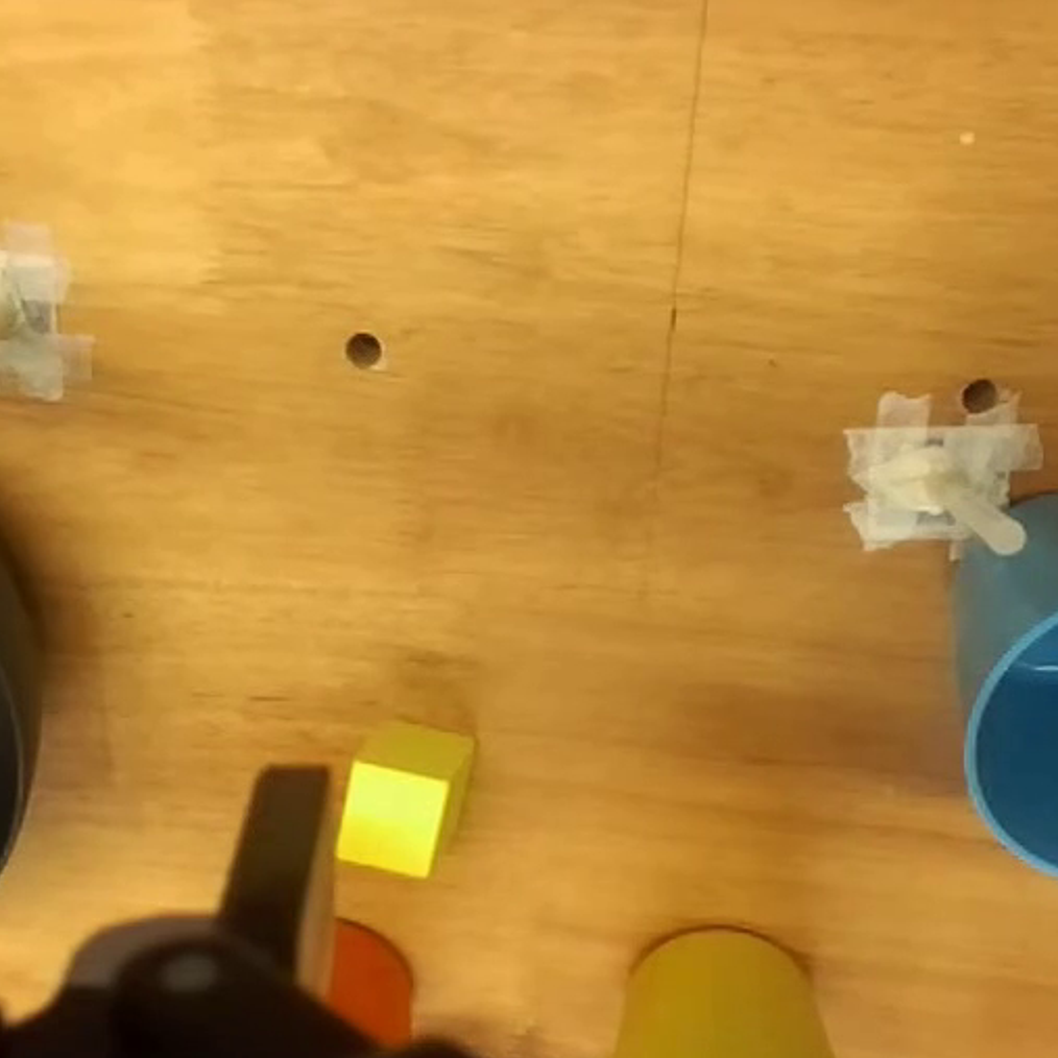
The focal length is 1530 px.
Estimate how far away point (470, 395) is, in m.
0.408
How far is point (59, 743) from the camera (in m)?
0.475
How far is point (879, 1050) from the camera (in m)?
0.488
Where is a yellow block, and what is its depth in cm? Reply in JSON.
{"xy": [410, 773], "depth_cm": 43.0}
